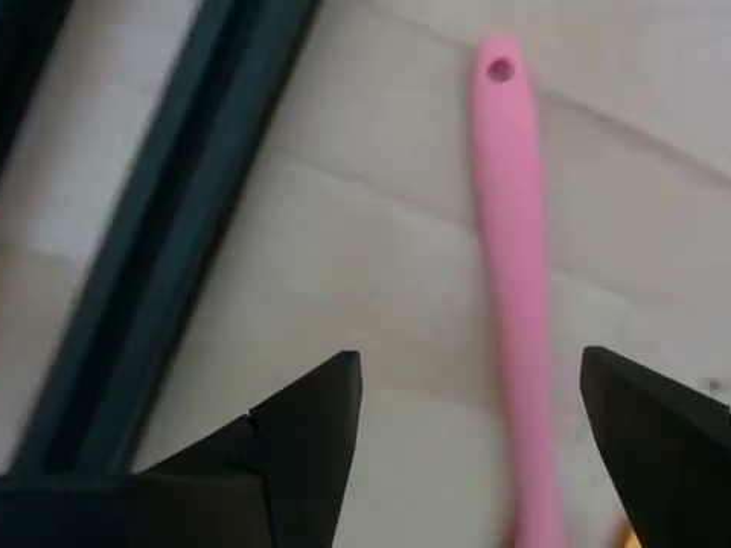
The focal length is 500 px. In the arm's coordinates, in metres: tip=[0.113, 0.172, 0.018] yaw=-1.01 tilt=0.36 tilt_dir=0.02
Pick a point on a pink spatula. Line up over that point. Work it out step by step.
Pink spatula: at (503, 107)
Going straight down, the gripper lands at: (436, 342)
Error right in the picture ≈ 0.016 m
Error up in the picture ≈ 0.065 m
Picture right, in the arm's axes = (cos(yaw), sin(yaw)) = (cos(-1.01), sin(-1.01)) = (0.532, -0.847)
Picture up, in the arm's axes = (-sin(yaw), cos(yaw)) = (0.847, 0.532)
Move = error right × picture right + error up × picture up = 0.016 × (0.532, -0.847) + 0.065 × (0.847, 0.532) = (0.064, 0.021) m
Goal = tip + move = (0.113, 0.172) + (0.064, 0.021) = (0.177, 0.193) m
Length of the move = √(0.064² + 0.021²) = 0.067 m
Lined up already (within 0.02 m)? 0.067 ≥ 0.02, so no
